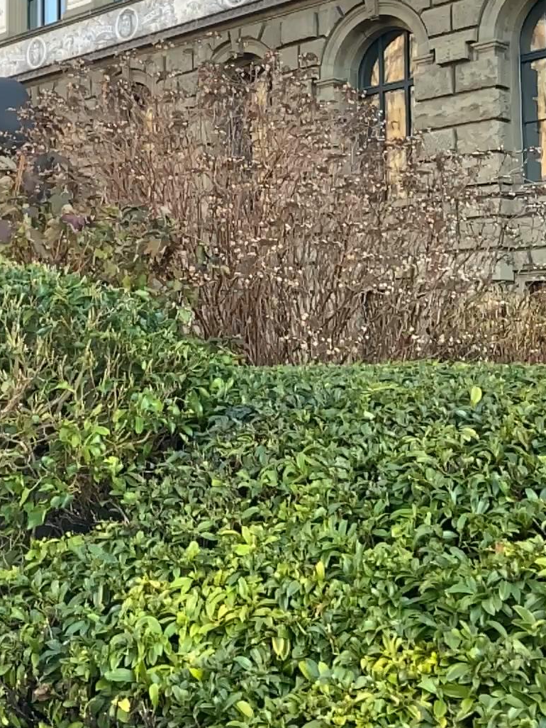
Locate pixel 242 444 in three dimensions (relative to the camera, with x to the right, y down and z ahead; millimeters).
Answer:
(-111, 281, 4060)

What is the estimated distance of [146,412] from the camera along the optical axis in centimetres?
428

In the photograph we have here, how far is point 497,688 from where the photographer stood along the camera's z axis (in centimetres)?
262

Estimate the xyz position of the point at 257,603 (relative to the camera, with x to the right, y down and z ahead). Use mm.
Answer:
(-43, 647, 3169)

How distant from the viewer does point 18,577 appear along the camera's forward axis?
3.68 meters

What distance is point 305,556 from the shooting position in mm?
3289

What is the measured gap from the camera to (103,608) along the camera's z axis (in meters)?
3.41

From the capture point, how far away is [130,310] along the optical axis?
15.2ft

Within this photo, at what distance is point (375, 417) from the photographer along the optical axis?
3.99m

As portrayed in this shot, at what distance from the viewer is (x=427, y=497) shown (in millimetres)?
3358

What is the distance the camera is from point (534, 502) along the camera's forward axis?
314 cm

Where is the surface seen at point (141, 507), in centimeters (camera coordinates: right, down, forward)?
(-44, 48, 386)
